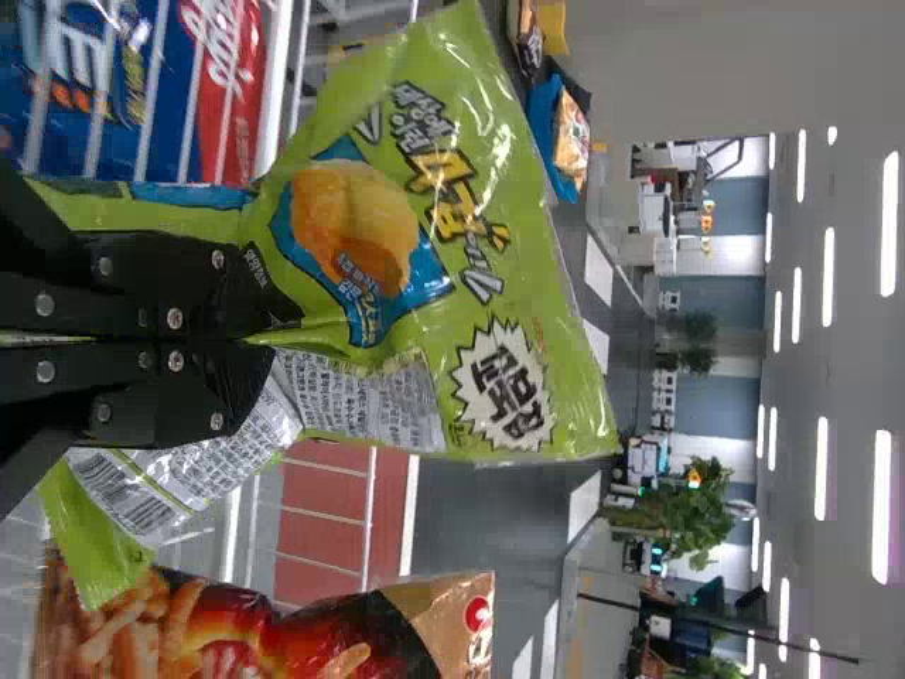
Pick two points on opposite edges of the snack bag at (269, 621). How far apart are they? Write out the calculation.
Real span ≈ 19.4 cm
Edge pixels: (39, 614), (491, 629)
Span in the image = √((491 − 39)² + (629 − 614)²) = 452 px
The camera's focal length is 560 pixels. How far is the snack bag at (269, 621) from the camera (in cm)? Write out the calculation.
Distance from the camera = focal length × real span ÷ span in the image = 560 × 19.4 ÷ 452 = 24.0 cm
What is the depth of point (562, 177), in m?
1.457
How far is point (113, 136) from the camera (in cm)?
30.2
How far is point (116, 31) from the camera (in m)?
0.299
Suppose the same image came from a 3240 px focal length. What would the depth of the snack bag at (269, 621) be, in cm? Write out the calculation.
Distance from the camera = focal length × real span ÷ span in the image = 3240 × 19.4 ÷ 452 = 139.1 cm
